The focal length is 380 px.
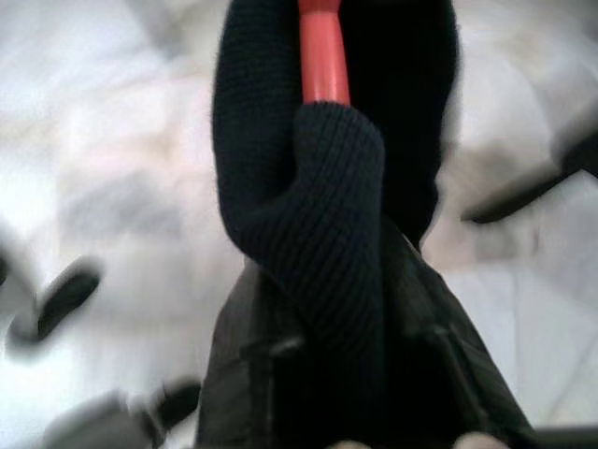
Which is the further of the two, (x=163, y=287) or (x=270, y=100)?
(x=163, y=287)

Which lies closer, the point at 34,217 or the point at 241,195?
the point at 241,195

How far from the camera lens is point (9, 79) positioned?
0.890 metres

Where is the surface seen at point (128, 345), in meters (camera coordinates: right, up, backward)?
(-0.330, -0.244, -0.723)

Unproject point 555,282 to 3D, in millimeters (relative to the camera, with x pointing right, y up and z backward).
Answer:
(604, -148, -881)

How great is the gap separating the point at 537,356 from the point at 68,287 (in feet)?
3.276

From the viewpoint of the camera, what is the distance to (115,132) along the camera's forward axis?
87.3cm

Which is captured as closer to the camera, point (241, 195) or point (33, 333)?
point (241, 195)

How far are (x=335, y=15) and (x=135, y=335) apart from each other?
30.82 inches

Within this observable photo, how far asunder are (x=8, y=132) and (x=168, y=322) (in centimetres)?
57.6

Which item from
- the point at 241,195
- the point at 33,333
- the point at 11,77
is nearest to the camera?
the point at 241,195

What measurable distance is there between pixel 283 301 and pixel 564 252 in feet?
3.492

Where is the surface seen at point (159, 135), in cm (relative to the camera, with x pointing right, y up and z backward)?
(-32.8, 19.7, -88.0)

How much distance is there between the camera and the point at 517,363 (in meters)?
0.826

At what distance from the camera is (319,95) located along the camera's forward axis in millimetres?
62

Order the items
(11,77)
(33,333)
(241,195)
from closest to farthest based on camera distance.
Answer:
(241,195), (33,333), (11,77)

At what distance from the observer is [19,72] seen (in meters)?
0.898

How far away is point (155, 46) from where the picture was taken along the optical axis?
0.952m

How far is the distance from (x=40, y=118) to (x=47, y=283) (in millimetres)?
395

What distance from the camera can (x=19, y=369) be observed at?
692 millimetres

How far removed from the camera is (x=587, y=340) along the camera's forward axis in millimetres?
856

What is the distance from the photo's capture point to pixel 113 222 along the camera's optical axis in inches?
31.56

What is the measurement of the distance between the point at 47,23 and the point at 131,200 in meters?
0.538
